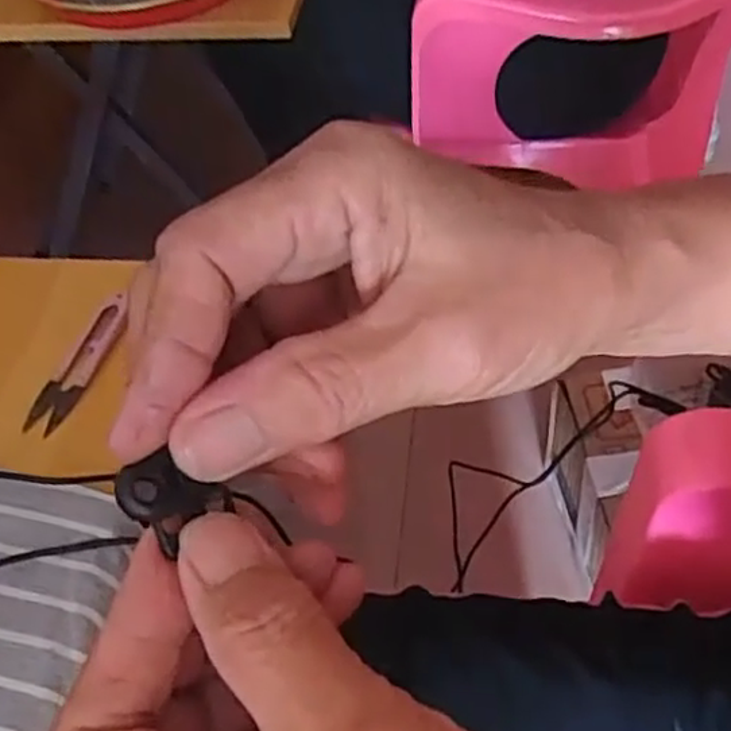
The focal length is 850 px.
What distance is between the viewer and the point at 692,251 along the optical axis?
0.744ft

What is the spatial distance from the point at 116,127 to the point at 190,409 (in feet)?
3.260

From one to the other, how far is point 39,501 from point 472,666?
23.2cm

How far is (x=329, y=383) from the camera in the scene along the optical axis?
0.175m

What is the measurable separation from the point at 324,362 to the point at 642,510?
31.9 centimetres

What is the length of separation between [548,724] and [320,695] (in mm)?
270

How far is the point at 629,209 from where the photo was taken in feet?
0.731

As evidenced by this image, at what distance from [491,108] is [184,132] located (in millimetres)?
389

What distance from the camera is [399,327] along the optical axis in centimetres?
18.1

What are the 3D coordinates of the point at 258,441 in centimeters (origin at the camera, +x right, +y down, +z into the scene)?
(-2.3, 1.6, 17.9)

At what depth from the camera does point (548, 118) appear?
2.896 ft

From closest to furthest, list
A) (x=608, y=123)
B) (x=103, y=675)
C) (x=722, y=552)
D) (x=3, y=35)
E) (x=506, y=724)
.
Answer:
(x=103, y=675) < (x=506, y=724) < (x=722, y=552) < (x=3, y=35) < (x=608, y=123)

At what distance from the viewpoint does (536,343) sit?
193 millimetres

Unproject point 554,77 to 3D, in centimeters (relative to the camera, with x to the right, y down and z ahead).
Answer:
(18.1, -27.5, 81.9)

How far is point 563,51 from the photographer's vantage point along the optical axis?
2.553 feet

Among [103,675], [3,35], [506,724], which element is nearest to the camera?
[103,675]

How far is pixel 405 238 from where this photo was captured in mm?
185

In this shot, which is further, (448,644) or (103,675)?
(448,644)

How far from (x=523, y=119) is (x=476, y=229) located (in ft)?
2.442

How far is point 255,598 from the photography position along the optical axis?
16.1cm

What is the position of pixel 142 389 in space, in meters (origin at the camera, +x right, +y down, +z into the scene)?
(-0.045, 0.005, 0.172)

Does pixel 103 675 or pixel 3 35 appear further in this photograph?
pixel 3 35

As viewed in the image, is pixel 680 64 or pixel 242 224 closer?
pixel 242 224
